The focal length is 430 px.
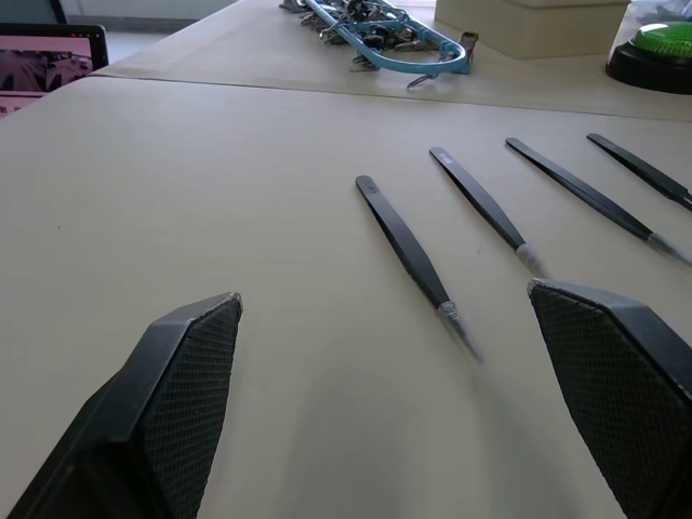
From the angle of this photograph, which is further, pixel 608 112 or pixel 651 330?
pixel 608 112

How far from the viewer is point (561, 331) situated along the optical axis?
88mm

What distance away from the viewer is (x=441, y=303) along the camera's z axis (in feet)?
0.483

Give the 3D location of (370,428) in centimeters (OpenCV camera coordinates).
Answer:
(0.7, 4.6, 11.4)

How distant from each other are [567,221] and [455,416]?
0.389 feet

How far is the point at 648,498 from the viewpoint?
0.063 meters

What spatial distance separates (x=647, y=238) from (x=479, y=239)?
0.239 ft

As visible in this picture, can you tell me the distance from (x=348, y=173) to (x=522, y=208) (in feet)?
0.285

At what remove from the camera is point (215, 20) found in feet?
1.597

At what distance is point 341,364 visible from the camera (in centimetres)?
13.0

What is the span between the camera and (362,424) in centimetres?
11.5

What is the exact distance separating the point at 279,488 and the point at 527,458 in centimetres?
6.2

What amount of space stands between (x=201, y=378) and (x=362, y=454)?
5.3 cm

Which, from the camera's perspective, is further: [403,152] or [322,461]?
[403,152]

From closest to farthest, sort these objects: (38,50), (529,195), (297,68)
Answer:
(529,195), (297,68), (38,50)

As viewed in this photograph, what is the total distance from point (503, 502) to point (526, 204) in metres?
0.140

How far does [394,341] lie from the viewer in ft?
0.451

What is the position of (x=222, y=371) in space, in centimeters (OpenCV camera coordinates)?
(-2.6, 2.3, 8.8)

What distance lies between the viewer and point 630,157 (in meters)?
0.235

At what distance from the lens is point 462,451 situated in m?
0.109

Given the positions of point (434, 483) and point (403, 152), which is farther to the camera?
point (403, 152)

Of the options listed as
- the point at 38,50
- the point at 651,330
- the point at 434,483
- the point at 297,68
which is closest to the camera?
the point at 651,330

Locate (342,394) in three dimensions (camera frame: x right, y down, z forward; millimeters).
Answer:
(-1, 39, 122)
